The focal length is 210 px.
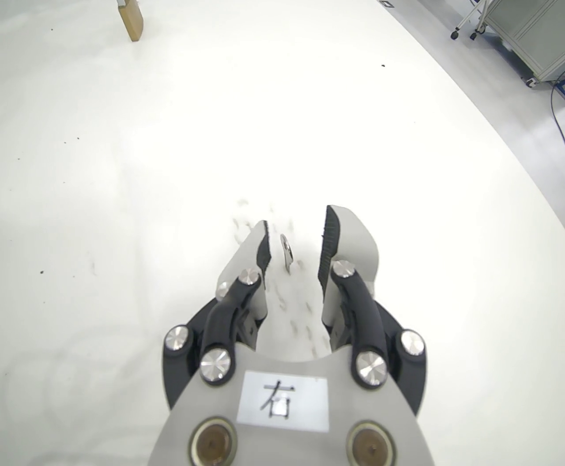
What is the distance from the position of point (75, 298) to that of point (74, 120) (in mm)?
159

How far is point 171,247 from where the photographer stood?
0.469ft

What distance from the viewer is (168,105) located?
18.4 centimetres

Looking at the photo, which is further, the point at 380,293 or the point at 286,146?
the point at 286,146

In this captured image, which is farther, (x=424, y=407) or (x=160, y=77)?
(x=160, y=77)

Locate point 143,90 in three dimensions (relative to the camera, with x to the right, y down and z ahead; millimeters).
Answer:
(-136, -129, 188)

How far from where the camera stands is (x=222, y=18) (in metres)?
0.237

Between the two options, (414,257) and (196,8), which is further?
(196,8)

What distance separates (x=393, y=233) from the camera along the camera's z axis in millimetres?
166

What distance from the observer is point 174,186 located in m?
0.157

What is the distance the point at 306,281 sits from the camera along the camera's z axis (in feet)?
0.475

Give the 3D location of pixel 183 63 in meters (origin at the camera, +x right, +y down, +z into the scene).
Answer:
(-0.105, -0.168, 0.204)

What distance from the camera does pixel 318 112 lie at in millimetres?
202

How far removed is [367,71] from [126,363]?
0.350 meters

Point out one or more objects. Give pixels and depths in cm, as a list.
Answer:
- small flat silver metal key (287,256): 14.9 cm

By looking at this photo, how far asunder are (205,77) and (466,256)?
29.2 cm

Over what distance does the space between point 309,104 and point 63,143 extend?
227mm

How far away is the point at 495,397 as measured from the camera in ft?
0.442
